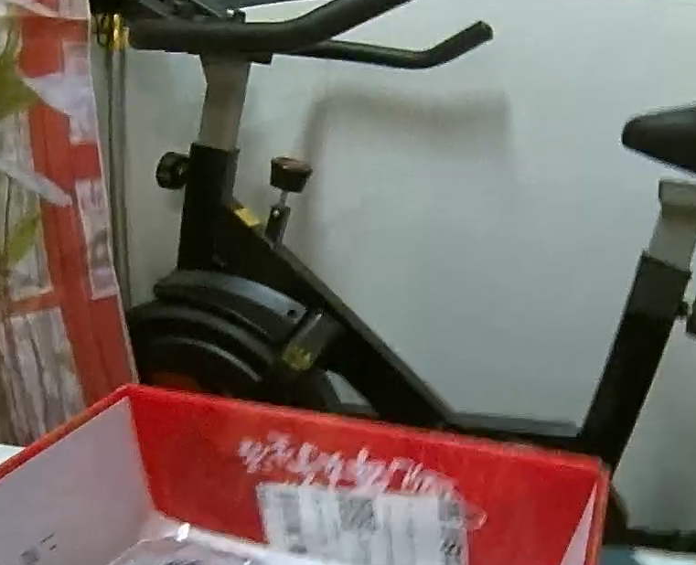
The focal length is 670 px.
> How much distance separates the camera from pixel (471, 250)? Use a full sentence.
Pixel (471, 250) sits 108.8 centimeters from the camera.
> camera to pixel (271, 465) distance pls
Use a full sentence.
Judging by eye, pixel (271, 465) is 39.7 centimeters from the camera.
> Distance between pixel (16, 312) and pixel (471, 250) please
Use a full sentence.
Taking depth into account, pixel (16, 312) and pixel (471, 250) are 69.1 centimeters apart.
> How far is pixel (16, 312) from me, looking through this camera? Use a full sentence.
Looking through the camera, pixel (16, 312) is about 68.0 centimeters away.
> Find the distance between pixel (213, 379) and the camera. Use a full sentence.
Pixel (213, 379) lies at roughly 95.4 centimeters from the camera.
